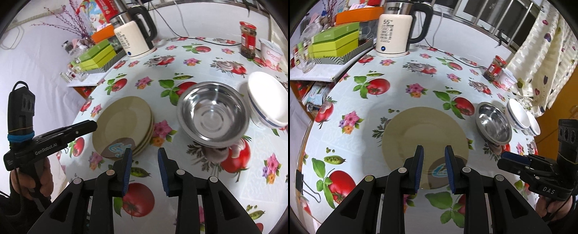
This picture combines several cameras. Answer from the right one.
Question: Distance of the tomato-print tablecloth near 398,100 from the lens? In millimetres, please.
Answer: It's roughly 249 millimetres from the lens.

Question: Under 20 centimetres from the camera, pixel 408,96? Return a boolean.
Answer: False

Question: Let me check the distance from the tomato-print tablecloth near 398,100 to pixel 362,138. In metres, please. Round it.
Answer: Roughly 0.12 metres.

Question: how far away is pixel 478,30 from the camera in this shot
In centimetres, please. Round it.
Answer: It's roughly 47 centimetres from the lens.

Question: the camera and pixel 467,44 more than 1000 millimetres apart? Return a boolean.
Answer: False

